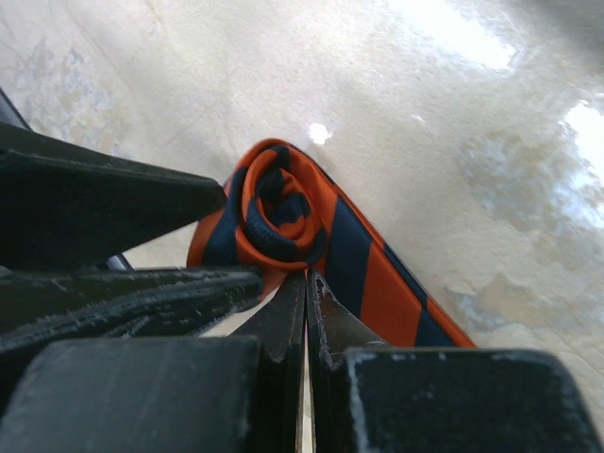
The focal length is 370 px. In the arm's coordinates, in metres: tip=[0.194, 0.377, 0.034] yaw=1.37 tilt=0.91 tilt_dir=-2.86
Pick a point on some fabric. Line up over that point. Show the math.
Fabric: at (286, 221)
Where the gripper would land: (306, 276)
Gap right in the image ≈ -0.007 m
Gap up in the image ≈ 0.022 m
Image right, in the arm's axes = (cos(yaw), sin(yaw)) = (cos(1.37), sin(1.37)) = (0.199, 0.980)
Image up, in the arm's axes = (-sin(yaw), cos(yaw)) = (-0.980, 0.199)
Move = gap right * image right + gap up * image up = -0.007 * (0.199, 0.980) + 0.022 * (-0.980, 0.199) = (-0.023, -0.002) m
Goal = tip + move = (0.194, 0.377) + (-0.023, -0.002) = (0.171, 0.375) m
Distance to move = sqrt((-0.023)^2 + (-0.002)^2) = 0.023 m
Lined up to begin with (within 0.02 m)? 0.023 >= 0.02, so no
